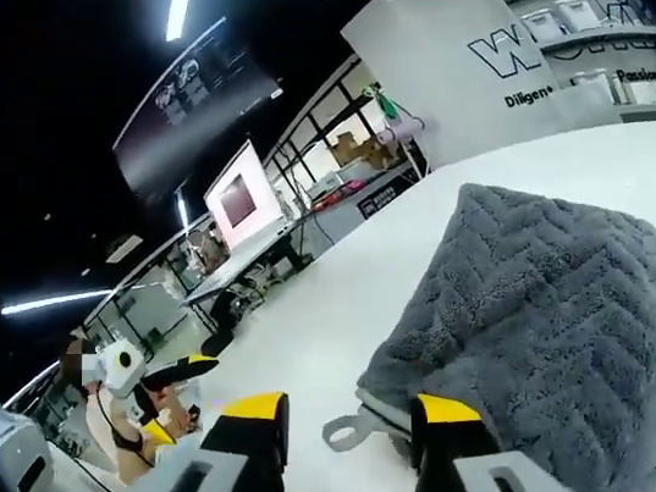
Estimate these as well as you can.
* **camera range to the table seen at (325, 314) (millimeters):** 388
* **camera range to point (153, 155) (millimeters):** 628
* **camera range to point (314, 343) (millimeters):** 324
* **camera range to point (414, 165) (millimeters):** 2399
